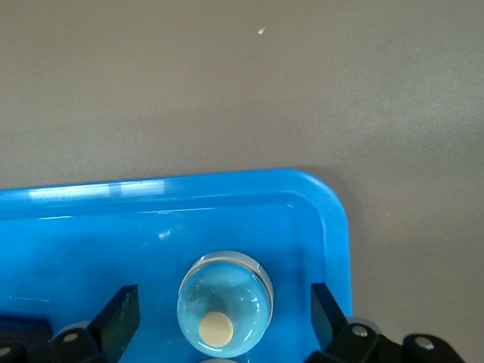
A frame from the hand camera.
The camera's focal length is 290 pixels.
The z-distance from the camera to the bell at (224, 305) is seven inches.
